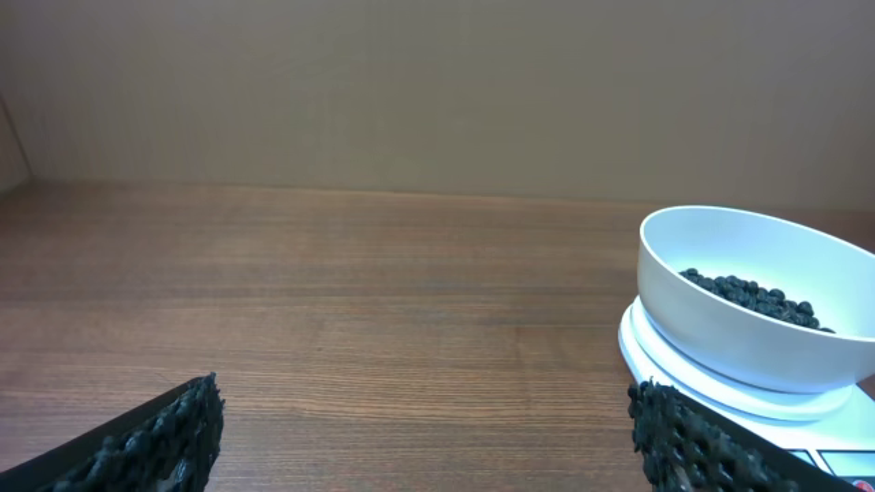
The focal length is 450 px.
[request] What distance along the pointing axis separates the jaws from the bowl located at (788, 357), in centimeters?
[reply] 12.2 cm
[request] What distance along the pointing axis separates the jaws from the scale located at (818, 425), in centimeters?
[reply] 12.9 cm
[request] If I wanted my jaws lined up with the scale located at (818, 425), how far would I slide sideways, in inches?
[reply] 9.4 in right
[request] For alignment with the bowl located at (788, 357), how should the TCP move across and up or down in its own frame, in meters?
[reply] 0.195 m right, 0.090 m down
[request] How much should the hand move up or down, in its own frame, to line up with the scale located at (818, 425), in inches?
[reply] 5.9 in down
